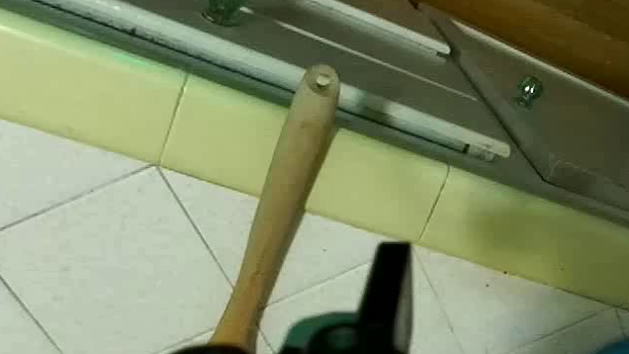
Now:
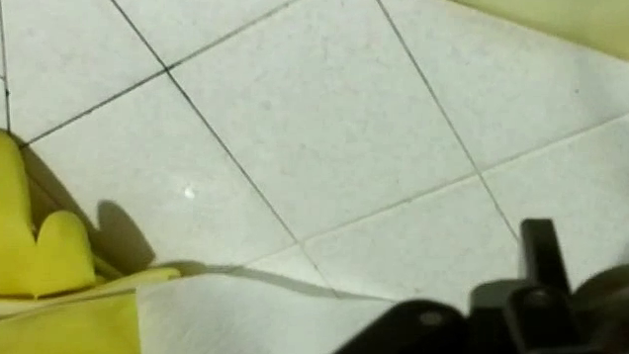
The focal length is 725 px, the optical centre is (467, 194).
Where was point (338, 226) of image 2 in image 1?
out of view
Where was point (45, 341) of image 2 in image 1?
out of view
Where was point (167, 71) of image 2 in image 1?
out of view
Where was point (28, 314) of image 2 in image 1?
out of view
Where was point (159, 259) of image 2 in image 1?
out of view
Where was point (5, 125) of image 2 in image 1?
out of view
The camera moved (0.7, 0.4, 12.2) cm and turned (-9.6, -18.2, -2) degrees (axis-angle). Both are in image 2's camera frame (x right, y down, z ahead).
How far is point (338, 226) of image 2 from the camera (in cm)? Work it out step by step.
Match in image 1: out of view, so can't triangulate
Depth: about 37.9 cm
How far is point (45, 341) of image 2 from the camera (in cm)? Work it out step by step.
Match in image 1: out of view, so can't triangulate
Depth: about 39.2 cm
